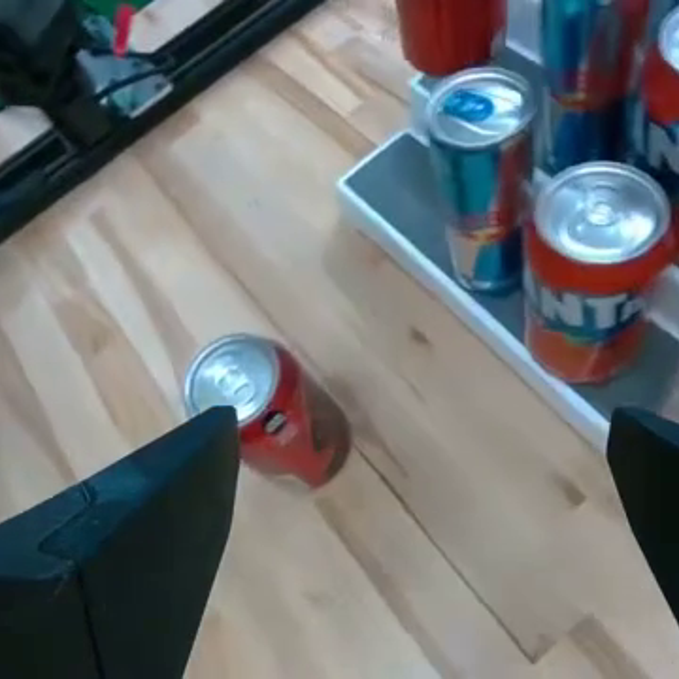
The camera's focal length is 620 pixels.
Looking at the picture, what's the actual width of the blue-and-silver can at (483, 100)?
A: 0.023 m
B: 0.046 m
B
How far is the blue-and-silver can at (483, 100) from me, looking through this camera?
A: 0.112 m
B: 0.181 m
C: 0.291 m
C
